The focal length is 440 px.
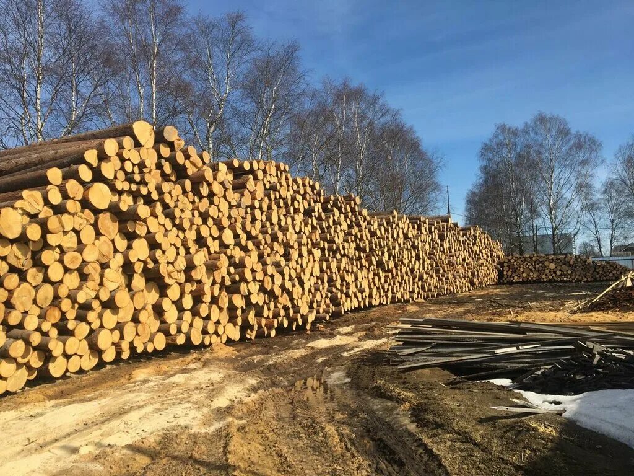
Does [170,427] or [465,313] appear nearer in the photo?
[170,427]

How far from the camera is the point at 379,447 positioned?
3.45 meters

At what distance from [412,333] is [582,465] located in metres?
3.58

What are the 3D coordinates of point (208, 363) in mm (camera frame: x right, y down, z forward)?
(-1456, 1690, 5992)

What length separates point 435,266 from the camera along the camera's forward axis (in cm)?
1602

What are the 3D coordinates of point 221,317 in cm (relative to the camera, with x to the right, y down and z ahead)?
(-150, 125, 697)

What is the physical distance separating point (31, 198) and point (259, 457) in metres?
3.73

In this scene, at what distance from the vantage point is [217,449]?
11.1 ft

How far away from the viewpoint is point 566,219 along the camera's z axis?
3619 cm

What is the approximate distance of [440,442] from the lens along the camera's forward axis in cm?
344

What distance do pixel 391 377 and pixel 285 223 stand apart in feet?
13.8

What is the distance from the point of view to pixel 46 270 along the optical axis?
4.87 m

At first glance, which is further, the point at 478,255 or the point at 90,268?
the point at 478,255

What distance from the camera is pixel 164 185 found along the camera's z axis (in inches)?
250

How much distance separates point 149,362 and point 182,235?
1.85 m

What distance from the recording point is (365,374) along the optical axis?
5719 millimetres

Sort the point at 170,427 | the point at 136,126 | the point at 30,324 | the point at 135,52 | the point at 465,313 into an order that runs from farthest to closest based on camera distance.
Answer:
1. the point at 135,52
2. the point at 465,313
3. the point at 136,126
4. the point at 30,324
5. the point at 170,427

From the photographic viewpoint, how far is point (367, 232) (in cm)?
1183

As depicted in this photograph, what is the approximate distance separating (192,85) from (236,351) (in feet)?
48.3

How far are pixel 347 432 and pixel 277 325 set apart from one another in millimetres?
4566

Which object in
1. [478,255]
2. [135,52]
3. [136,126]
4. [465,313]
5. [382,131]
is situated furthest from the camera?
[382,131]

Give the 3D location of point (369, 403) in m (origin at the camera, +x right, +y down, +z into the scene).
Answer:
(0.54, 1.69, 4.55)
